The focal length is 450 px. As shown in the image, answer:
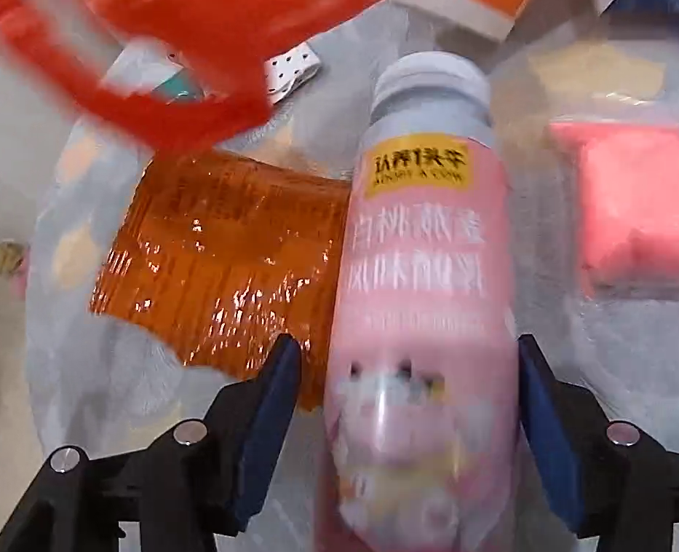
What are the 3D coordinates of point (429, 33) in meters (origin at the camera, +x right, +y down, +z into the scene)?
(0.039, -0.113, 0.184)

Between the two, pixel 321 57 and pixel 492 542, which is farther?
pixel 321 57

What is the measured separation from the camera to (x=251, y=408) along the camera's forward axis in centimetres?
8.9

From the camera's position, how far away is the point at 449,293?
0.097 m

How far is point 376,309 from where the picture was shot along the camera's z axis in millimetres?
100

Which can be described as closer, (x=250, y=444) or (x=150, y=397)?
(x=250, y=444)

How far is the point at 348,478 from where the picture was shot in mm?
88

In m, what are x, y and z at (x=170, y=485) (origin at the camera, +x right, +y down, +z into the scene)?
(-0.030, 0.036, 0.068)

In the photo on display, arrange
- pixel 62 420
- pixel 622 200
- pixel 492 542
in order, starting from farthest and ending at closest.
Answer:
pixel 62 420, pixel 622 200, pixel 492 542

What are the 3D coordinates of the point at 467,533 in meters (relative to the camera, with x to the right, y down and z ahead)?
(0.024, 0.054, 0.079)

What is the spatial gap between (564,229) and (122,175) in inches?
9.38

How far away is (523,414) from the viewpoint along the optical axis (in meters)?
0.098

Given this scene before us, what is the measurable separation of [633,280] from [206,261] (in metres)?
0.132

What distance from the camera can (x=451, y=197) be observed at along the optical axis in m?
0.107

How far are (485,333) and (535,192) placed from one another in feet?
0.224

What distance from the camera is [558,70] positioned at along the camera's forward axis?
150 mm

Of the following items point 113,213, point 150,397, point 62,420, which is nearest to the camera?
point 150,397

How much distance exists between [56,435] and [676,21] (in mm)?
368

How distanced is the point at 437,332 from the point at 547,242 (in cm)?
6.3

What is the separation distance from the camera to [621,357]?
0.363 feet

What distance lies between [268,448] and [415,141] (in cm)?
8.5

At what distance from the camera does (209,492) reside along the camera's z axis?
7.1cm
